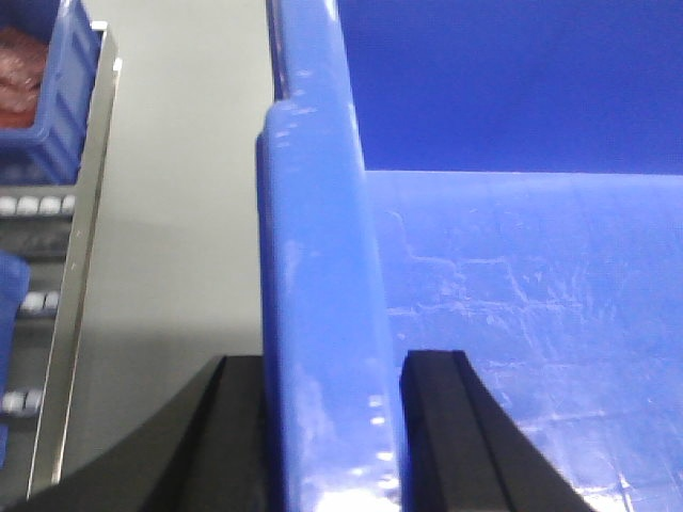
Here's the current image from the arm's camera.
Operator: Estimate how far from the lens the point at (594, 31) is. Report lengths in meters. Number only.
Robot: 0.245
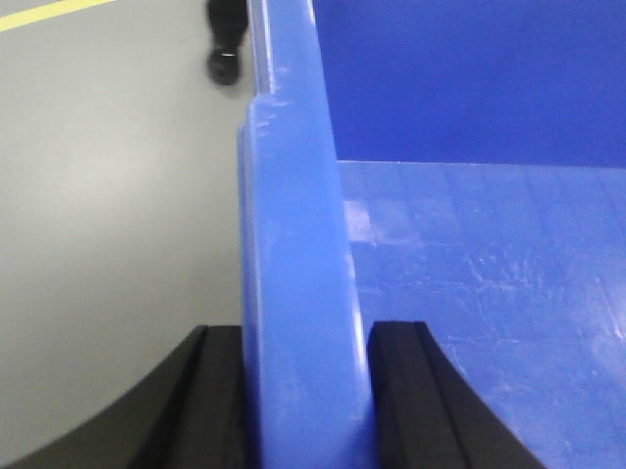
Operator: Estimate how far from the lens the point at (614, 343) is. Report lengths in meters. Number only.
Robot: 0.296
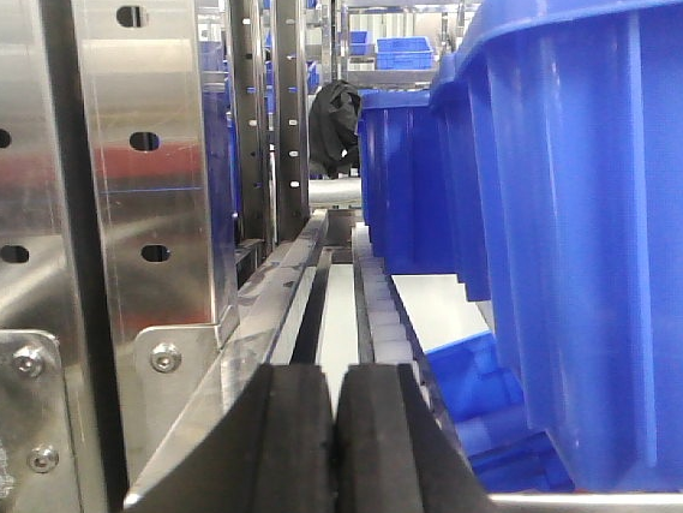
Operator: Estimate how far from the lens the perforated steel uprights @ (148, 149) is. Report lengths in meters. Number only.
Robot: 0.242
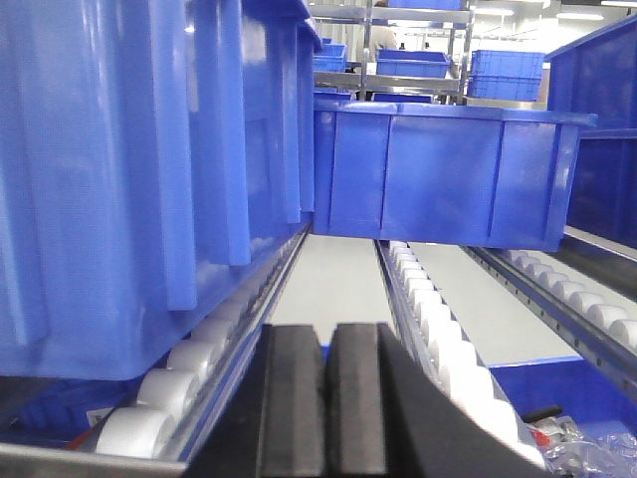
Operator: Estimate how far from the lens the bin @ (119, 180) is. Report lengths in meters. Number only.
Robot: 0.178
